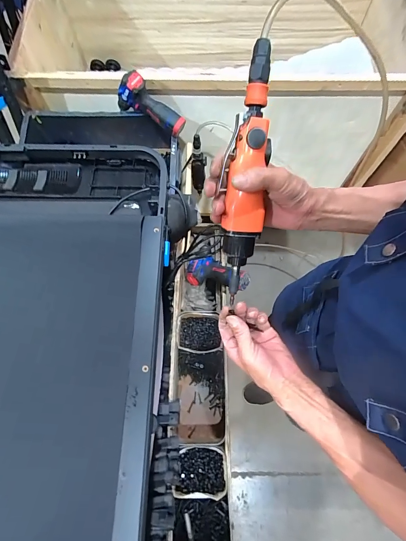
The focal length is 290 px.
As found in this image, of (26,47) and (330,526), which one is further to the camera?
(330,526)

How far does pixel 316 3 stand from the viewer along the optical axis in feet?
3.667

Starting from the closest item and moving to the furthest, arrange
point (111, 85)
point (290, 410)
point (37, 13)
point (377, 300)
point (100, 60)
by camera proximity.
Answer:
point (377, 300) < point (290, 410) < point (111, 85) < point (37, 13) < point (100, 60)

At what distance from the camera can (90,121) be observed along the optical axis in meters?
0.907

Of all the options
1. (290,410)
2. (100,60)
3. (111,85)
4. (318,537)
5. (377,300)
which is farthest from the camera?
(100,60)

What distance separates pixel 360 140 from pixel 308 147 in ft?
0.602

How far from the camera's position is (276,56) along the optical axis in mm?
1345

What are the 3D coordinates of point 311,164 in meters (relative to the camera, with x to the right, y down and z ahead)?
(0.433, -0.422, 1.156)

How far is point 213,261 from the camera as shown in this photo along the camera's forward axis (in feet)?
2.838

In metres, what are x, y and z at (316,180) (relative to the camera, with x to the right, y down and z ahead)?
(0.471, -0.373, 1.211)

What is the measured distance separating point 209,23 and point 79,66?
579 millimetres

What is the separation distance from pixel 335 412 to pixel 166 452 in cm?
38.7

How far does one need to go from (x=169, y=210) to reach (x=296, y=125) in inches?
25.68

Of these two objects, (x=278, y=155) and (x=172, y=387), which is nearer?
(x=172, y=387)

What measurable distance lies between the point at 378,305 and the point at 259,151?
21.2 cm

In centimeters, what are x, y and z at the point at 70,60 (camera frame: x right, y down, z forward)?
(-53.2, -84.7, 117.2)

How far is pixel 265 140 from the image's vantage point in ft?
1.081

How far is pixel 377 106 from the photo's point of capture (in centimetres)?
93.8

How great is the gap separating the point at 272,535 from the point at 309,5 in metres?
2.053

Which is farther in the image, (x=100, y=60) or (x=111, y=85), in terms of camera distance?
(x=100, y=60)

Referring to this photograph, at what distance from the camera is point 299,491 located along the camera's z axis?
1.168 m

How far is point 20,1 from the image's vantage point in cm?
96.7

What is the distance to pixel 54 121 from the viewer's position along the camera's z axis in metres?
0.908
